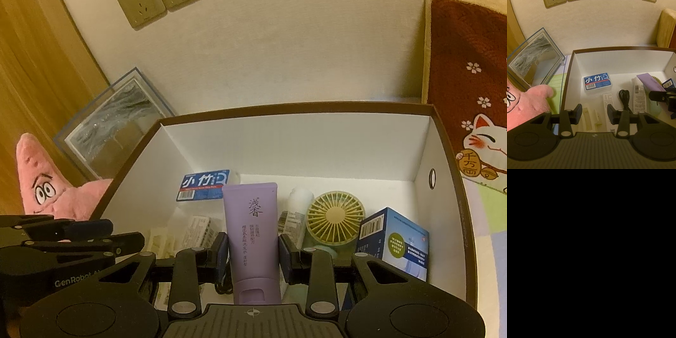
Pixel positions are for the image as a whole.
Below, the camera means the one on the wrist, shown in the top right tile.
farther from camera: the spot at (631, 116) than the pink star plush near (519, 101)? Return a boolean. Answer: false
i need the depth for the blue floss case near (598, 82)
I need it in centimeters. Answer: 28.5 centimeters
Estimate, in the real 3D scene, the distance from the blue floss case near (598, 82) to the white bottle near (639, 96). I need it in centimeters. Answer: 13.2 centimeters
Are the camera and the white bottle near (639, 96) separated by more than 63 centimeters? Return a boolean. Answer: false
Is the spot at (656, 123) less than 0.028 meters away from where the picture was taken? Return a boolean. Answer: false
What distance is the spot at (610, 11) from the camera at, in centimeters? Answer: 29.4 centimeters
